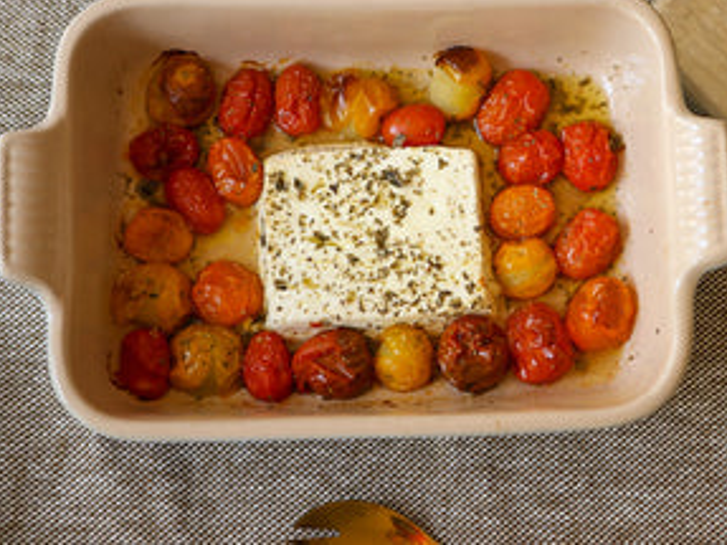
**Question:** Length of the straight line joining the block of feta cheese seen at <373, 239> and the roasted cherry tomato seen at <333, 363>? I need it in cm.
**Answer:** 5.8 cm

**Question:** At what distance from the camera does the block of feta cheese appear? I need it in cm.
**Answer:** 67.8 cm

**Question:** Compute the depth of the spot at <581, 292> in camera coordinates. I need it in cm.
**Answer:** 68.2 cm

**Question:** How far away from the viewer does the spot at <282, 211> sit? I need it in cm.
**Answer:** 67.5 cm

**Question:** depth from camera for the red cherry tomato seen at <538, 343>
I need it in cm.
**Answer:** 66.9 cm

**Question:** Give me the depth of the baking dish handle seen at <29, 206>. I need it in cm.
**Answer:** 62.5 cm

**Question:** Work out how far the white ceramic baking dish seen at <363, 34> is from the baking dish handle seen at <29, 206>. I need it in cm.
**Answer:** 16.1 cm

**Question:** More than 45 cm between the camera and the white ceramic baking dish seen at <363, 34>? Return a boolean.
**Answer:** true

